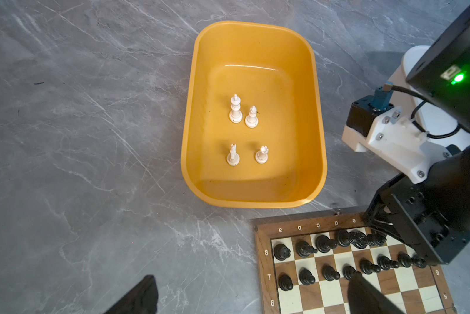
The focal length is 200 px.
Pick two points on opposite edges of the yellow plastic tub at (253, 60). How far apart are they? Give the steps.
Physical size: about 16.3 cm
Opposite edges: (186, 113), (321, 116)
Size in pixels = sqrt((321 - 186)^2 + (116 - 113)^2) = 135 px
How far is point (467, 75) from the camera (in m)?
0.099
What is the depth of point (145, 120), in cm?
29.2
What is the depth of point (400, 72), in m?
0.296
